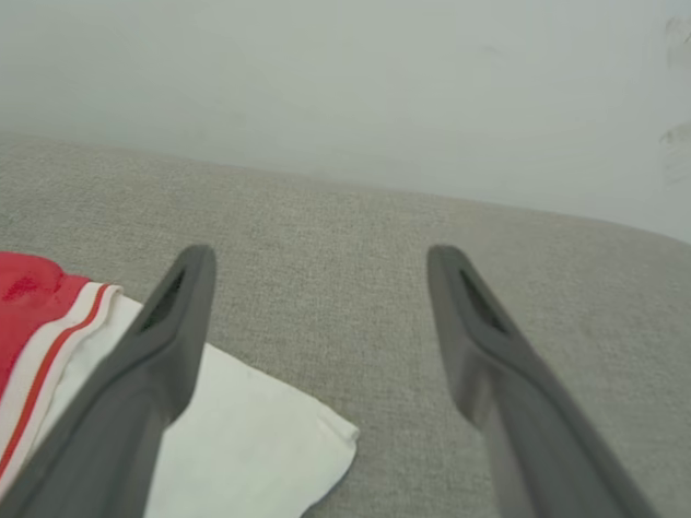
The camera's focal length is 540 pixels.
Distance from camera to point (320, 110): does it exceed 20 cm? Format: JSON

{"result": true}

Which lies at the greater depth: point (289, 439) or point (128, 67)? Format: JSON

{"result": "point (128, 67)"}

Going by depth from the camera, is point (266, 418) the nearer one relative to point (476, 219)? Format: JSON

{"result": true}

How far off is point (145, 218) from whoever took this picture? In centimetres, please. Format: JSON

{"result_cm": 30.4}

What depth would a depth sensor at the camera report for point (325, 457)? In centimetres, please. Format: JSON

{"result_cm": 19.9}

